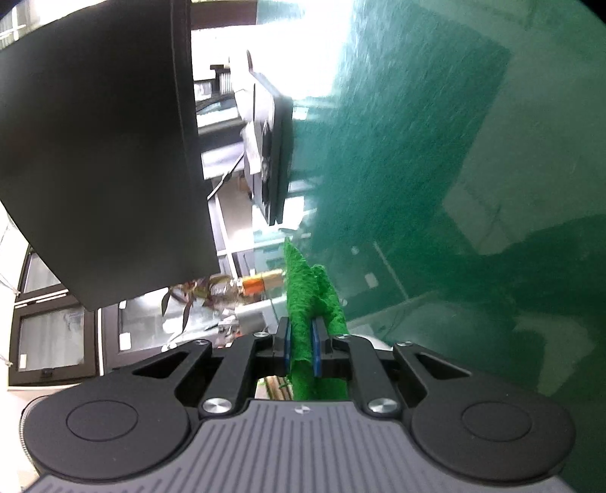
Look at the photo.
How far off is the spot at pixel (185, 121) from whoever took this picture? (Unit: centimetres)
30.2cm.
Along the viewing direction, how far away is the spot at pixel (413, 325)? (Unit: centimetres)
17.0cm.
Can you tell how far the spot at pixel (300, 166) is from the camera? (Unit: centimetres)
30.4cm.
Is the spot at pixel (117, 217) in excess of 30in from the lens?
No.
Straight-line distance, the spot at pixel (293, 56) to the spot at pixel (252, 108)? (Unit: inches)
6.2in.
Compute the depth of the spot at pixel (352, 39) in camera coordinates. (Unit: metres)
0.155m.
